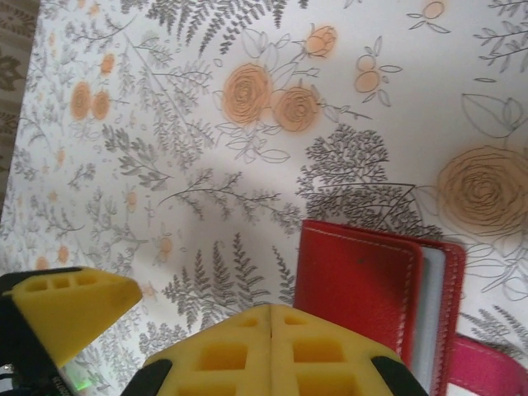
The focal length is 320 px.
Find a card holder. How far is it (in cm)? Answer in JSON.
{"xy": [361, 276], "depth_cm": 12.9}
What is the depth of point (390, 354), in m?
0.06
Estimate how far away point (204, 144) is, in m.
0.23
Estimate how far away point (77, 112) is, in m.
0.33
